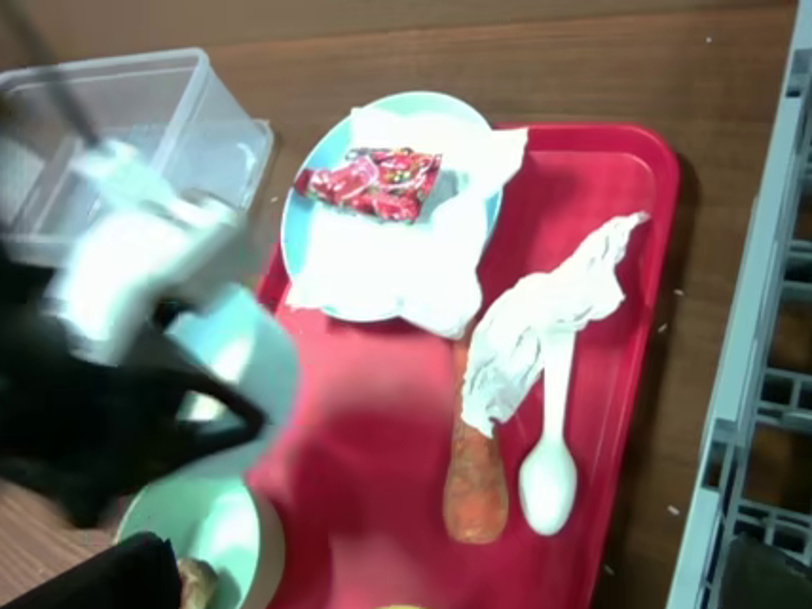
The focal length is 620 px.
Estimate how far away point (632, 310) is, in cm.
37.9
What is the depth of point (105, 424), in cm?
22.4
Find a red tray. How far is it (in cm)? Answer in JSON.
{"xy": [351, 471], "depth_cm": 41.2}
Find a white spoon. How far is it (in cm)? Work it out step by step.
Position in the image: (547, 471)
Edges: (548, 334), (548, 534)
Span in pixels = 534 - 334 = 200 px
Actual span ≈ 11.9 cm
Depth = focal length × actual span / span in pixels = 620 × 11.9 / 200 = 36.9 cm
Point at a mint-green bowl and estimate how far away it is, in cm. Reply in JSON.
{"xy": [205, 513], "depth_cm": 43.5}
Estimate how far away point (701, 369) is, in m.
0.354
